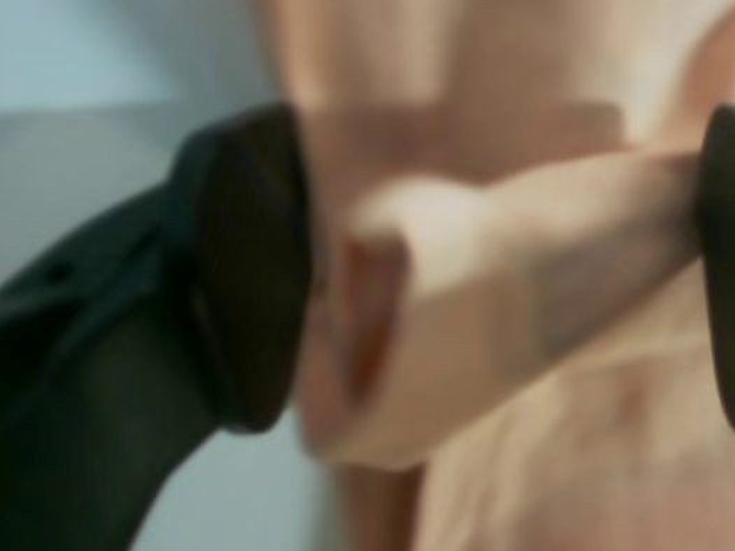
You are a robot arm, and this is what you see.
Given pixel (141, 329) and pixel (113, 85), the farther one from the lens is pixel (113, 85).
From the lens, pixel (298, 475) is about 0.123 metres away.
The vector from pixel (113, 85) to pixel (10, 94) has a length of 0.011 metres.
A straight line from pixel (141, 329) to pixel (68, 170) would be 0.037 metres long.
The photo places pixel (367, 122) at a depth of 0.102 metres.
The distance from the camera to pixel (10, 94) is 0.104 metres.
